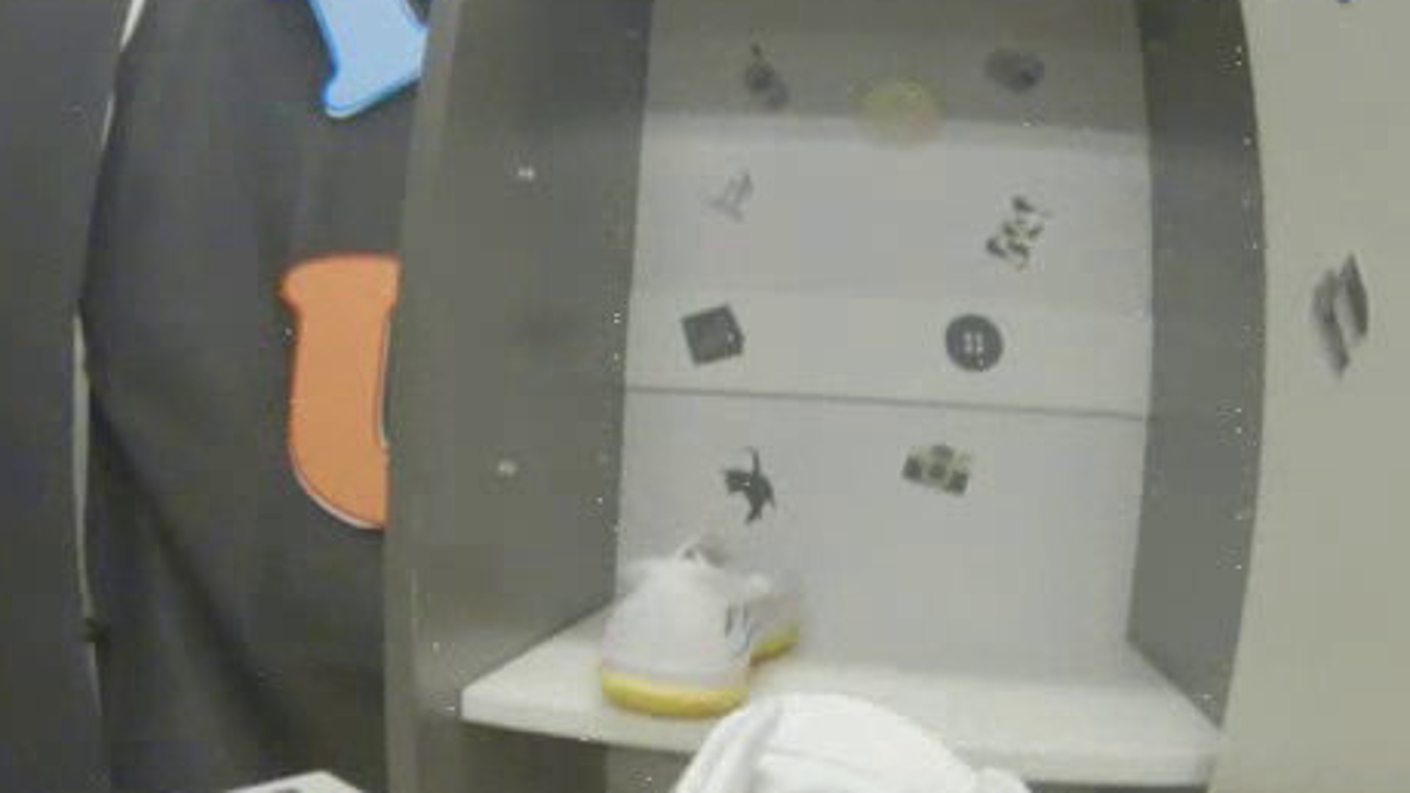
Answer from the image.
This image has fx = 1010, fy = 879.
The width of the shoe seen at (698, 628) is 7cm.
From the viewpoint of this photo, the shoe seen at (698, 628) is 41cm away.
